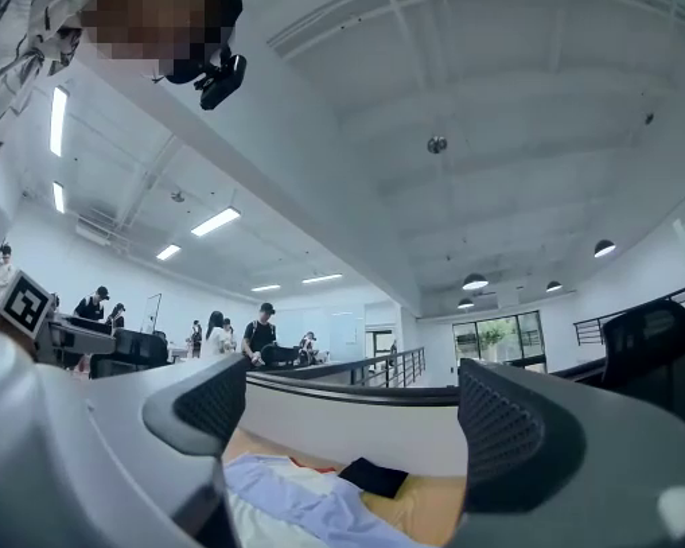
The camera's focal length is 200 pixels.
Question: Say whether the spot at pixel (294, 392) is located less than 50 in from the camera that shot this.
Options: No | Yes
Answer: Yes

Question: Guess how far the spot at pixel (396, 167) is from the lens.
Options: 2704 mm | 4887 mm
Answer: 2704 mm

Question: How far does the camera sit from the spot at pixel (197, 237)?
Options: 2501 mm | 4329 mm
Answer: 4329 mm

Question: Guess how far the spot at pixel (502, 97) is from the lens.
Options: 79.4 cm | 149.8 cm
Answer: 149.8 cm

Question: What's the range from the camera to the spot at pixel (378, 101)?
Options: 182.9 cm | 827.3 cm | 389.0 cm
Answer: 182.9 cm

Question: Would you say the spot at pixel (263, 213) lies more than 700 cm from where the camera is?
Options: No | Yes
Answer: No

